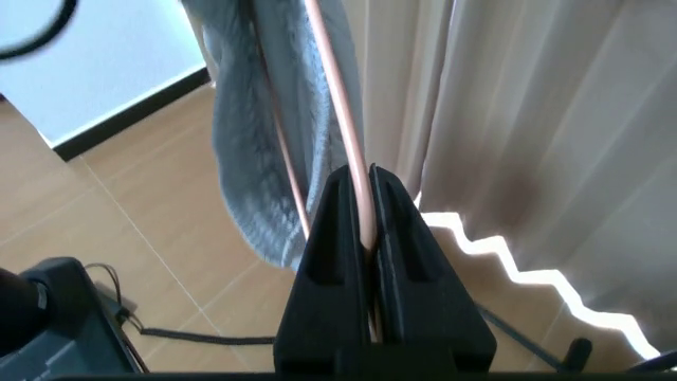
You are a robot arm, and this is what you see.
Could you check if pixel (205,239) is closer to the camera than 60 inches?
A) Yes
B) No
A
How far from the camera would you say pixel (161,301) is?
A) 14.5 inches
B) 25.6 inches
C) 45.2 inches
C
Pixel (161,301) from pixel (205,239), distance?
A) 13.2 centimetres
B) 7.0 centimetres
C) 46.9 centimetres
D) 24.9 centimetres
D
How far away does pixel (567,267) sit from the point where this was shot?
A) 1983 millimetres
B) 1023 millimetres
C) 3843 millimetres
B
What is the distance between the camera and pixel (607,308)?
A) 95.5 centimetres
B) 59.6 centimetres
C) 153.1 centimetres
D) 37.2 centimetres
A
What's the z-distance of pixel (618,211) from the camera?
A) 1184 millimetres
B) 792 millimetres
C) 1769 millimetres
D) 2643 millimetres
B
